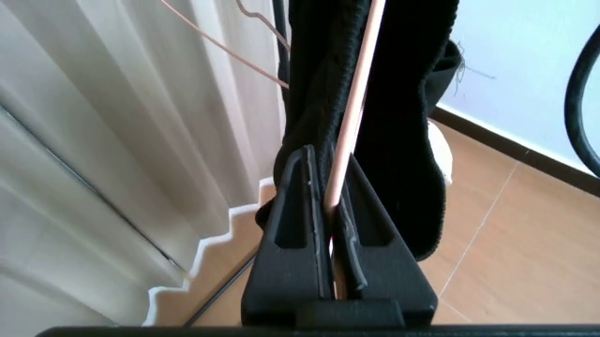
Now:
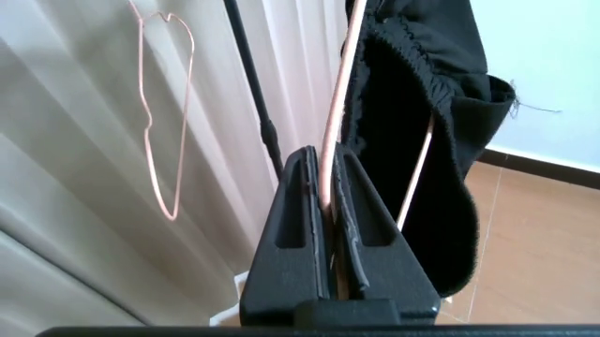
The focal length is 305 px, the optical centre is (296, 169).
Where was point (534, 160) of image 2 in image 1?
[555, 160]
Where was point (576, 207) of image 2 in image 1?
[581, 215]
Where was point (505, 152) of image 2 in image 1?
[528, 146]
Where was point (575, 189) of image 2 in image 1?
[586, 198]
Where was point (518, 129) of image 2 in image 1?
[549, 125]
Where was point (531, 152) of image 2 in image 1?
[554, 151]
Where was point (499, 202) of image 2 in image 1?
[504, 194]
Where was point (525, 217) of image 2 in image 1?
[526, 214]
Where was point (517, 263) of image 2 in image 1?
[503, 255]
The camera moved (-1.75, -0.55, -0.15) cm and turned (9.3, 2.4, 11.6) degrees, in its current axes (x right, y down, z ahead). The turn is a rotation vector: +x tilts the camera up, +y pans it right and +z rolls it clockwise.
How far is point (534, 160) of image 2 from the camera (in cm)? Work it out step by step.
Same point in image 1: (555, 160)
Lens distortion: small
Without the rotation = (555, 160) rotated by (-9.3, -2.4, -11.6) degrees = (531, 160)
Parallax in x = 531 - 534 = -3 px, too small to triangulate
Depth by eye ≈ 142.2 cm
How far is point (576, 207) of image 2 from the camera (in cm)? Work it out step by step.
Same point in image 1: (581, 215)
Lens distortion: small
Without the rotation = (581, 215) rotated by (-9.3, -2.4, -11.6) degrees = (572, 207)
Parallax in x = 572 - 576 = -4 px, too small to triangulate
Depth by eye ≈ 128.9 cm
